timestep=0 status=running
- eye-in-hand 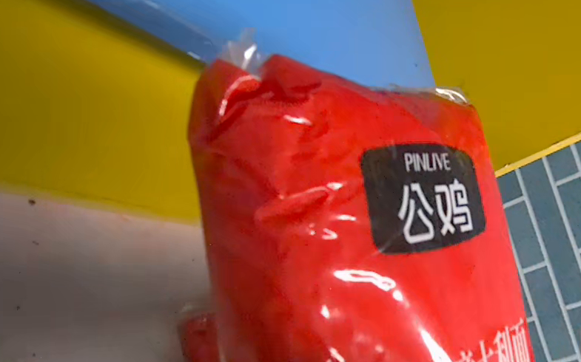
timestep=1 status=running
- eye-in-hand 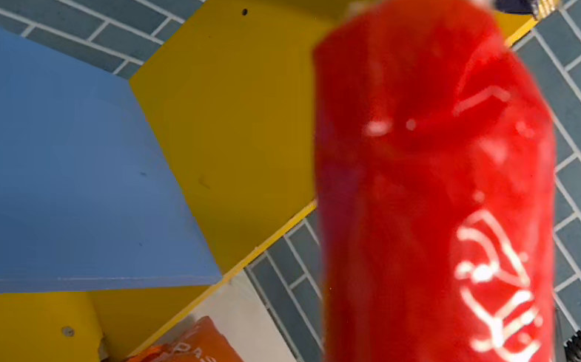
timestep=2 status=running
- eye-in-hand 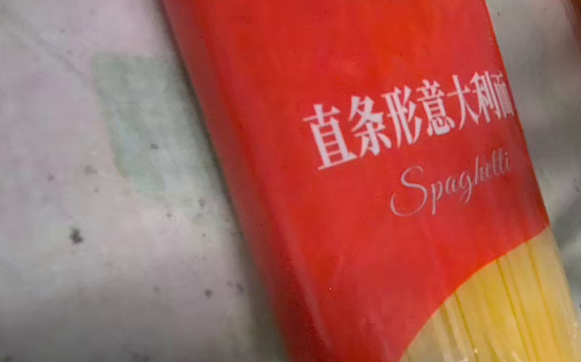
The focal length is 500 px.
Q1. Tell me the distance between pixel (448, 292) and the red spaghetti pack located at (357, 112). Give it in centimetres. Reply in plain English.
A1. Close to 4.0 cm.

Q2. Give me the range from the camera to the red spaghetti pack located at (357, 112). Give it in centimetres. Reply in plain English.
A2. I'd say 10.2 cm.

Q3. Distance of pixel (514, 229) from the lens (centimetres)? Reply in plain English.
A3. It's roughly 11.3 cm from the lens.

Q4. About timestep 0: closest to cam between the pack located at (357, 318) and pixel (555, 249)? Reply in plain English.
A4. The pack located at (357, 318) sits closer.

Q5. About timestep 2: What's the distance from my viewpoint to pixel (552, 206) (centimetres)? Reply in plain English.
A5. Around 16.7 cm.

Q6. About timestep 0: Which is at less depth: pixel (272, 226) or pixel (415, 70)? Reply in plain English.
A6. That would be pixel (272, 226).

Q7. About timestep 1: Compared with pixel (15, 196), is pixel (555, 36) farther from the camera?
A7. yep

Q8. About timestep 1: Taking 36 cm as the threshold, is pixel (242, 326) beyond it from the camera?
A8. yep

